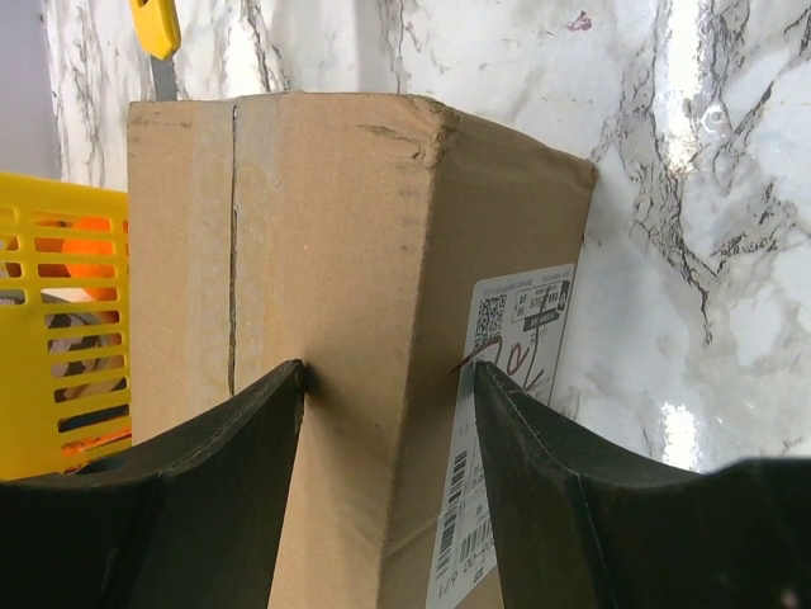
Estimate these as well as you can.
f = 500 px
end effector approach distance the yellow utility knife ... 11.2 cm.
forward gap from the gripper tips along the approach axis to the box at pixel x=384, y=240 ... 1.1 cm.
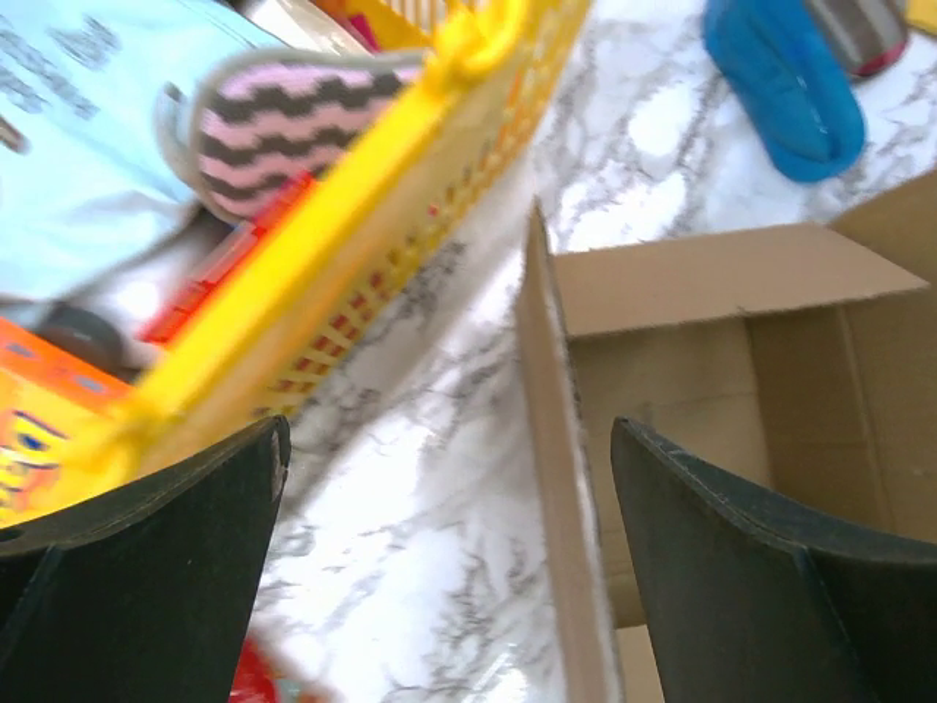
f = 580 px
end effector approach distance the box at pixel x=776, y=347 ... 15.4 cm.
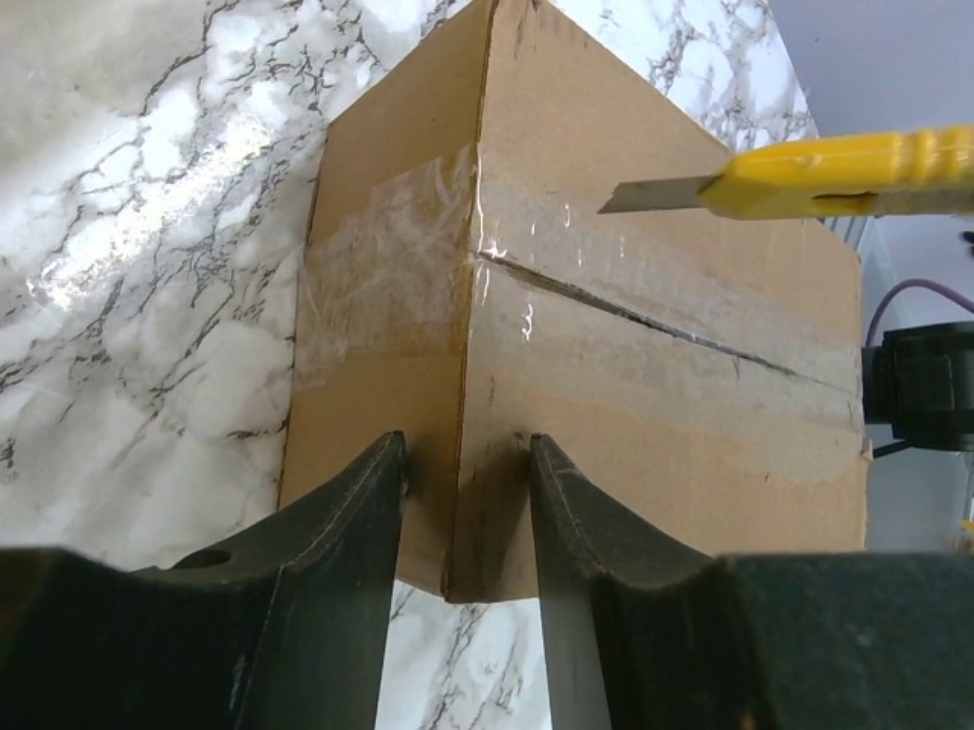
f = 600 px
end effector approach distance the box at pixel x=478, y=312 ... 2.2 cm.
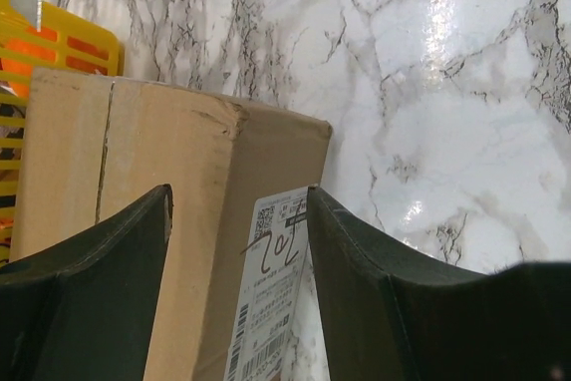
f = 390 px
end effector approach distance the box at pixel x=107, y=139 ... 5.1 cm.
